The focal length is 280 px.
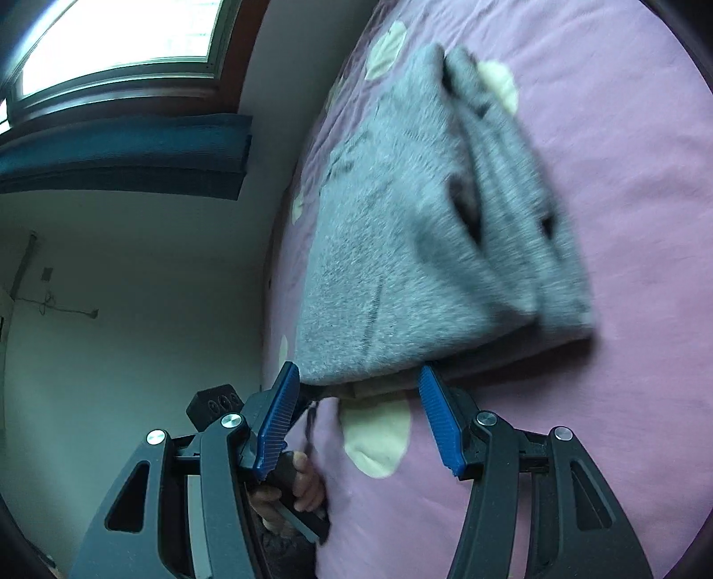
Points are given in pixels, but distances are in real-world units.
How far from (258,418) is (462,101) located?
0.191 m

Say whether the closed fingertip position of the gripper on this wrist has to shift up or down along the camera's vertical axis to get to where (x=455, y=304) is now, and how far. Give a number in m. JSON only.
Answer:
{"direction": "up", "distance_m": 0.033}

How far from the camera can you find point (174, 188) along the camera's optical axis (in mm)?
658

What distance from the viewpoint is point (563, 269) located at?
0.273 feet

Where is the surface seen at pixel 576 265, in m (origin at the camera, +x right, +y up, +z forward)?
(0.084, 0.012, 0.083)

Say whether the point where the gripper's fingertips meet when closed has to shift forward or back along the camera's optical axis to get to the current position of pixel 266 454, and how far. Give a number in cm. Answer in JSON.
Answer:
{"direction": "back", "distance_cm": 6.0}

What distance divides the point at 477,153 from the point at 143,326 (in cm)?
130.9

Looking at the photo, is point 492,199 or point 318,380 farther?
point 318,380

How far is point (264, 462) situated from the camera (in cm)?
6.6

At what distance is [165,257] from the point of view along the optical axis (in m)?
1.077

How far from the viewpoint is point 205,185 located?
68.0 cm

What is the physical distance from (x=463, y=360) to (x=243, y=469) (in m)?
0.101

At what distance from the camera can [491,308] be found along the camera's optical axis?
8.8cm

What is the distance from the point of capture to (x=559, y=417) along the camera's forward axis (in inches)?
3.10

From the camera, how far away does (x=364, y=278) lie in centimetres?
17.3

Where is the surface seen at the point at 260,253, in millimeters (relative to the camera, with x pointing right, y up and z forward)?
(-440, 192, 1152)

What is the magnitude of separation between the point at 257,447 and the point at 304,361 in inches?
6.53

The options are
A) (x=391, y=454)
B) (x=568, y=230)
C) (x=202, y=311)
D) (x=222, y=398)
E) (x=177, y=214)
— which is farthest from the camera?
(x=202, y=311)

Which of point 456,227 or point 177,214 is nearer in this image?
point 456,227

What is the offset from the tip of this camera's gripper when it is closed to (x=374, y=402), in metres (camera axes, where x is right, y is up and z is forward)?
(0.010, -0.053, 0.090)

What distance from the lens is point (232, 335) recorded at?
1.096m

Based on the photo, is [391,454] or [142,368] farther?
[142,368]

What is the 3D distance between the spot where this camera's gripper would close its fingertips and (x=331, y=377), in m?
0.070

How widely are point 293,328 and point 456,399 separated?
1.561 feet

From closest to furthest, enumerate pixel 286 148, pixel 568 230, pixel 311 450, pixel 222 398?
pixel 568 230 → pixel 222 398 → pixel 311 450 → pixel 286 148

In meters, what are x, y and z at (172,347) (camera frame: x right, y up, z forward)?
(-0.793, -0.216, 0.953)

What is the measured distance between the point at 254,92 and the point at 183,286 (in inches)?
35.48
